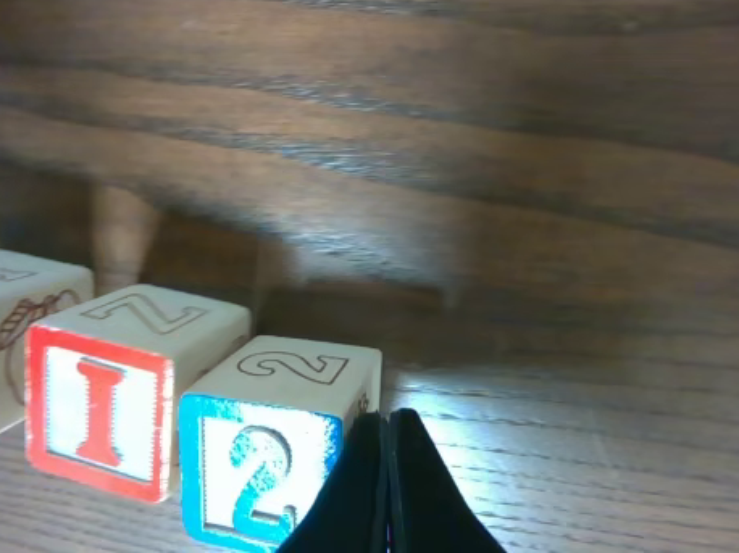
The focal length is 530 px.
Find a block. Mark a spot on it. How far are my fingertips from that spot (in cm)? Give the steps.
Where the fingertips would meet: at (379, 452), depth ~ 9.5 cm
Block: at (121, 350), depth ~ 8.9 cm
Ahead = object depth - fingertip depth = 8.9 - 9.5 = -0.6 cm
Right of the fingertips ~ -4.4 cm
Down from the fingertips ~ -1.9 cm
Total distance = sqrt(ahead**2 + right**2 + down**2) = sqrt((-0.6)**2 + (-4.4)**2 + (-1.9)**2) = 4.8 cm
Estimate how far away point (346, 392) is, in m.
0.092
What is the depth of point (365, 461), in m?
0.075
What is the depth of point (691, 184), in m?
0.093
